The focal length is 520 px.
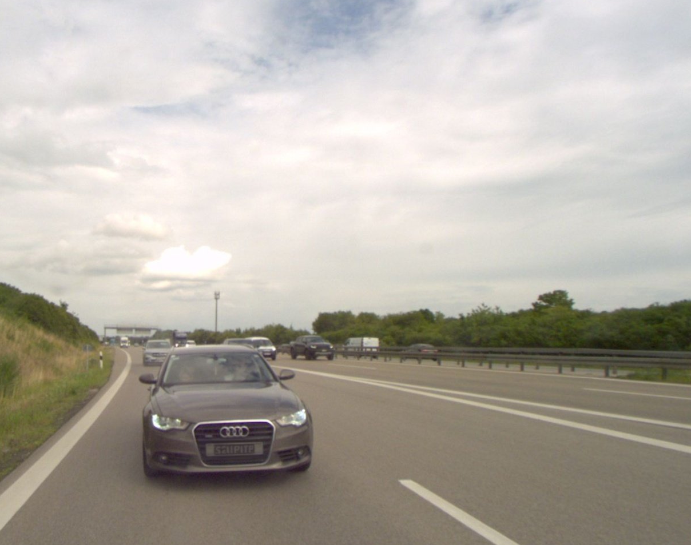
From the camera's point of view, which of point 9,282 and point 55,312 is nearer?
point 55,312

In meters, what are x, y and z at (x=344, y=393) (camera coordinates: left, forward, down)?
(0.17, 15.39, 3.49)

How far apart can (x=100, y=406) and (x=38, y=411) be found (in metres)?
1.60

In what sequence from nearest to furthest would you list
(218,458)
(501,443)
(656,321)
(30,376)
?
(218,458), (501,443), (30,376), (656,321)

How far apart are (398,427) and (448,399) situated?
470 centimetres

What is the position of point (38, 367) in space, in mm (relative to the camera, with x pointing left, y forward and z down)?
(15292, 22804, 4515)

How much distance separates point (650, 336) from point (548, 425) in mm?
36357

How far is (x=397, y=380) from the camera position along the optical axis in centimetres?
1999

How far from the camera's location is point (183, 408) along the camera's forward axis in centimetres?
541

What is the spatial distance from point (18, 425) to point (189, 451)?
635cm

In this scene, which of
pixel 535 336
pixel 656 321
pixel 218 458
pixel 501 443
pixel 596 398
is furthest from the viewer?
pixel 535 336

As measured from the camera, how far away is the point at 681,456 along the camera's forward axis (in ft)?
26.5

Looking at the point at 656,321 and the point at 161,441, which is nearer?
the point at 161,441

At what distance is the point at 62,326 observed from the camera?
56425 mm

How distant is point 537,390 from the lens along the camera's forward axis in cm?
1711

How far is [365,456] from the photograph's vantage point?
7371mm

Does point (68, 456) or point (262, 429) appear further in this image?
point (68, 456)

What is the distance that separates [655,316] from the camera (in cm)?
4460

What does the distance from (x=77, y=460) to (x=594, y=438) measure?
785 centimetres

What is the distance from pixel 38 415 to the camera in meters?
10.0

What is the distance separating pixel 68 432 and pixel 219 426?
16.7ft

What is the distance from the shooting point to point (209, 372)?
6635mm

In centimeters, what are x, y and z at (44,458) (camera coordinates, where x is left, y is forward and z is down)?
(423, 631, 260)
